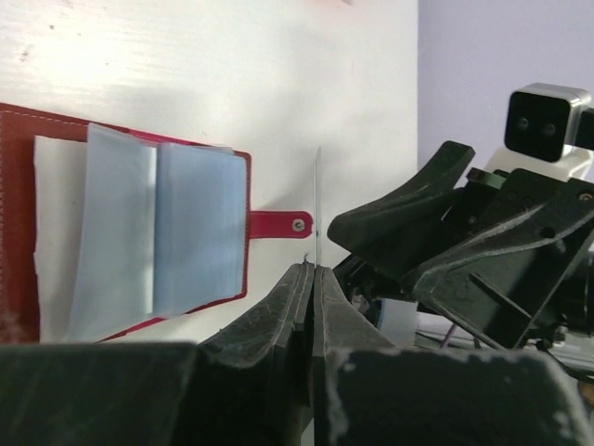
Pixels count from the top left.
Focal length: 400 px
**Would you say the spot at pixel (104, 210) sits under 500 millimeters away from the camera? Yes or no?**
yes

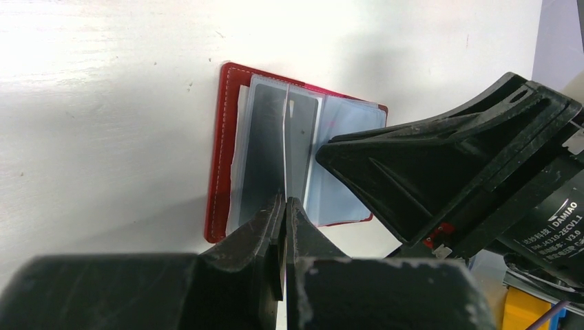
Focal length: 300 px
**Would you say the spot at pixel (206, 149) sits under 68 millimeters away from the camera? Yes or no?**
no

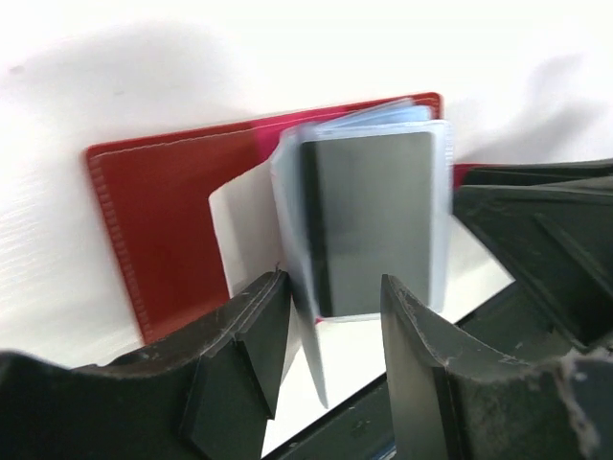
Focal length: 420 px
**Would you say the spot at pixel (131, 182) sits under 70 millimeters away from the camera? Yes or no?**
no

